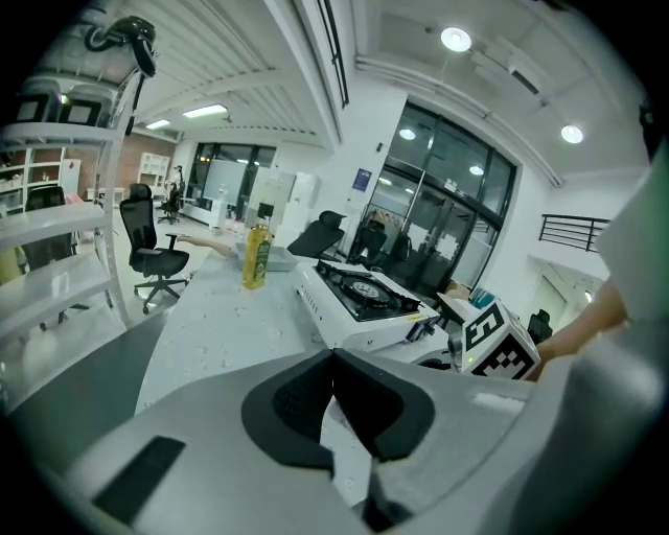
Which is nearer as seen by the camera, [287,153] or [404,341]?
[404,341]

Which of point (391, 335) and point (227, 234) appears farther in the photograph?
point (227, 234)

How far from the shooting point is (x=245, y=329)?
0.818ft

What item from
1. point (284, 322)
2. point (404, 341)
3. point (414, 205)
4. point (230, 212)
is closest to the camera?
point (284, 322)

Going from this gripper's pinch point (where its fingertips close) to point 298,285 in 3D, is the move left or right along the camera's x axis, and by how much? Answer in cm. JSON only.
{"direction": "left", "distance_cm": 9.4}

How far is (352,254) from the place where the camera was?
3.37 meters

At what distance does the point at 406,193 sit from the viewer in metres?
3.18

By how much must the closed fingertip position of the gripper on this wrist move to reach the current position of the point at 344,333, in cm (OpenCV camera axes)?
(0.9, 4.2, 11.8)

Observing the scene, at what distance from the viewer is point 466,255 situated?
336.8 cm

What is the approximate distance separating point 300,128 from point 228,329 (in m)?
4.01

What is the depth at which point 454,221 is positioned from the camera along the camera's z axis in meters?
3.21

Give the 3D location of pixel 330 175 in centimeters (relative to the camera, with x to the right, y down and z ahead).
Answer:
(-4.5, -204.3, 308.7)

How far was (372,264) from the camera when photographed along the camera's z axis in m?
2.92

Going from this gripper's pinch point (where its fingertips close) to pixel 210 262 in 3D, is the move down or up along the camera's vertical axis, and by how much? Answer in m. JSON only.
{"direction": "up", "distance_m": 0.076}

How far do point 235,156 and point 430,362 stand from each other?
553.1 centimetres

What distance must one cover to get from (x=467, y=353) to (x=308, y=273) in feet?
1.08

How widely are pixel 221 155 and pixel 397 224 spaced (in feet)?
17.54

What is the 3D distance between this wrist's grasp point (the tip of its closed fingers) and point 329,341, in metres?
0.16

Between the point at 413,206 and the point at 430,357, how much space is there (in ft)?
12.55

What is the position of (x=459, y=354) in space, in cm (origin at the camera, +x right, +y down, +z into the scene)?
(15.8, 10.6, 15.3)

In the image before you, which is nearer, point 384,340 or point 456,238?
point 384,340

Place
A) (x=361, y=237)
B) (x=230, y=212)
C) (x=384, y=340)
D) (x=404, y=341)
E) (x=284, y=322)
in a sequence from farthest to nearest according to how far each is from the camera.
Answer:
(x=230, y=212) → (x=361, y=237) → (x=404, y=341) → (x=284, y=322) → (x=384, y=340)

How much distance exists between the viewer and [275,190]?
9.656 feet

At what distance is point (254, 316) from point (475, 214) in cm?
487.3

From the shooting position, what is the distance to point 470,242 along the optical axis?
3.28 meters

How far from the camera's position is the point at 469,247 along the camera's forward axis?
3.31 meters

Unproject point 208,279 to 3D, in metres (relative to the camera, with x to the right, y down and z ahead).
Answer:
(-0.307, 0.023, 0.333)
